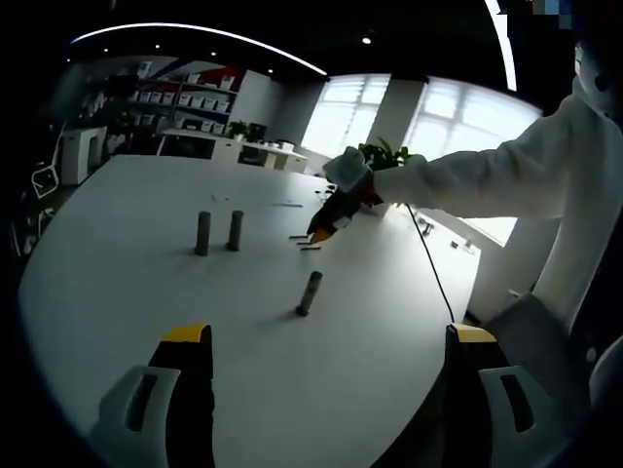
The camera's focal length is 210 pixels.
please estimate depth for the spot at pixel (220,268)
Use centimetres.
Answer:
Around 27.2 cm
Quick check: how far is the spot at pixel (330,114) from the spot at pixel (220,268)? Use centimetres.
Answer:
Around 430.9 cm
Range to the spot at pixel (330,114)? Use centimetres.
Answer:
Around 370.6 cm
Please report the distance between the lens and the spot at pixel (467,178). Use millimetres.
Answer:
Around 233 mm
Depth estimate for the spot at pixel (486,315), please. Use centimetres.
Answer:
Around 174.3 cm
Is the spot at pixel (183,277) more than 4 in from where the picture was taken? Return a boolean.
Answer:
True
